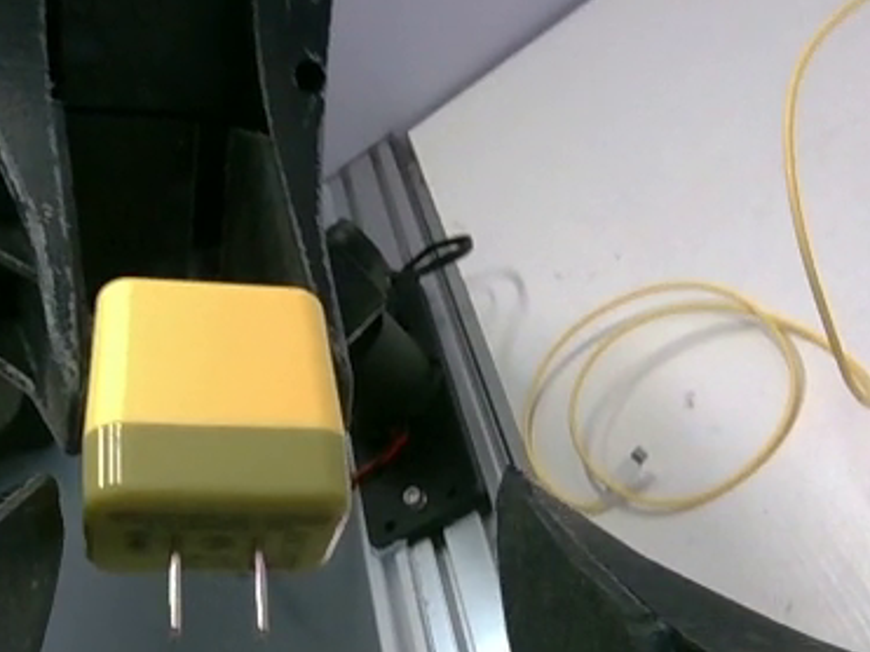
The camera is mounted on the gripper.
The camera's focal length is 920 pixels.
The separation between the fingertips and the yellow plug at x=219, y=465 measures 1.6 centimetres.
